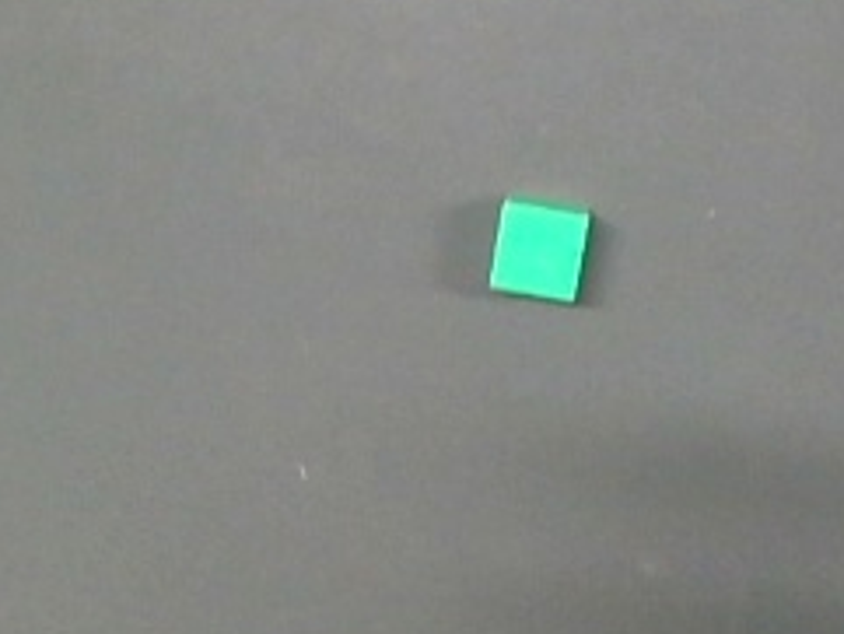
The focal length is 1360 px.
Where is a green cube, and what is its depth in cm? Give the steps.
Position in the image: (544, 236)
Edges: (532, 295), (548, 205)
Size in pixels = √((548 − 532)² + (295 − 205)²) = 91 px
Actual size ≈ 3.8 cm
Depth = focal length × actual size / size in pixels = 1360 × 3.8 / 91 = 56.8 cm
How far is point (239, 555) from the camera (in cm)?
60.9
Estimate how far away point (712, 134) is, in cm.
57.7
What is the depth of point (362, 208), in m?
0.58
